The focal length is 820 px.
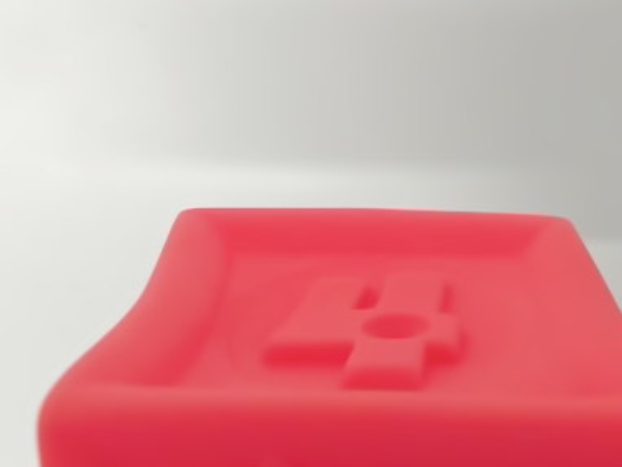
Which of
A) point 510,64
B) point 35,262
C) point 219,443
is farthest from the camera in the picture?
point 35,262

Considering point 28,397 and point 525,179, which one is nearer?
point 525,179

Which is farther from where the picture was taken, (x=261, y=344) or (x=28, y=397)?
(x=28, y=397)

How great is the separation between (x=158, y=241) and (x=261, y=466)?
170mm

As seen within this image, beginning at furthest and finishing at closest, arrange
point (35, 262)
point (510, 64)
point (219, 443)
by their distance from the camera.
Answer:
point (35, 262), point (510, 64), point (219, 443)

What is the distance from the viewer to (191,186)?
0.749 ft

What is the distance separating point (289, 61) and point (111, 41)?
0.05 meters

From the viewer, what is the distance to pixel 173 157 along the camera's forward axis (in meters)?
0.23

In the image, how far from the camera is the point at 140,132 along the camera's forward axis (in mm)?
225

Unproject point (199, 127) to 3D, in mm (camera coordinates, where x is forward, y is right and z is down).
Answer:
(223, -29, -28)

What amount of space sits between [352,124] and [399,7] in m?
0.03

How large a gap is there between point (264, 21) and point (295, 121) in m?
0.03

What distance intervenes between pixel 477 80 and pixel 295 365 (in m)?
0.15

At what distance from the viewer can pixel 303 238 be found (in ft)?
0.33

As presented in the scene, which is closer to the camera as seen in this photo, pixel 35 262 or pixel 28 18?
pixel 28 18

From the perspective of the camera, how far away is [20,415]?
255 mm

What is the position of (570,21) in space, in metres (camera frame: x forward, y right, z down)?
(0.205, 0.066, -0.054)

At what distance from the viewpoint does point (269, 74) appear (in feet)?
0.71

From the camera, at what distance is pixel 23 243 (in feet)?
0.78

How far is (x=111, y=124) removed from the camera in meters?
0.23

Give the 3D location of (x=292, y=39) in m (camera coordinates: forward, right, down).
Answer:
(0.214, -0.005, -0.050)

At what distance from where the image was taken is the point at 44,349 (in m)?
0.25

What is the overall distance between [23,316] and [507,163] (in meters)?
0.14
